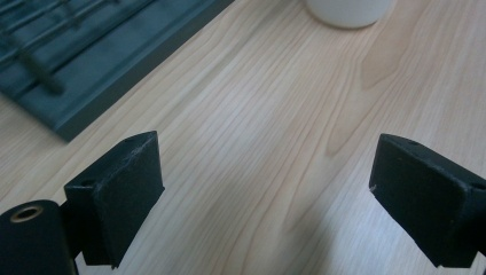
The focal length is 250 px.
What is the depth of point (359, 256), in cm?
11.5
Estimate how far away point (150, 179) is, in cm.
8.4
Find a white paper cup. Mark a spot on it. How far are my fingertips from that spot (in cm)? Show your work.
Where the fingertips would meet: at (264, 154), depth ~ 11.4 cm
White paper cup: at (346, 14), depth ~ 18.3 cm
Ahead = object depth - fingertip depth = 18.3 - 11.4 = 6.9 cm
Right of the fingertips ~ 6.7 cm
Down from the fingertips ~ -9.9 cm
Total distance = sqrt(ahead**2 + right**2 + down**2) = sqrt(6.9**2 + 6.7**2 + (-9.9)**2) = 13.8 cm
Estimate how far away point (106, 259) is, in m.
0.07
